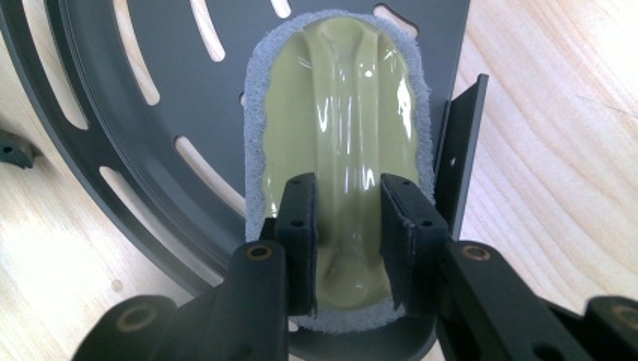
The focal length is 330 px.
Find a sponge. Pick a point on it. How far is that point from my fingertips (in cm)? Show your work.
Where the fingertips would meet: at (344, 199), depth ≈ 11.2 cm
Sponge: at (355, 304), depth ≈ 10.0 cm
Ahead = object depth − fingertip depth = 10.0 − 11.2 = -1.2 cm
Right of the fingertips ≈ 0.3 cm
Down from the fingertips ≈ 3.2 cm
Total distance = √(ahead² + right² + down²) = √((-1.2)² + 0.3² + 3.2²) = 3.4 cm
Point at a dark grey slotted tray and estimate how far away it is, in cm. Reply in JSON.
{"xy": [127, 140], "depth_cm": 16.6}
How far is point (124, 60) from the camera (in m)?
0.167
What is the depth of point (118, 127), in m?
0.166
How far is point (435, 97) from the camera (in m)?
0.163
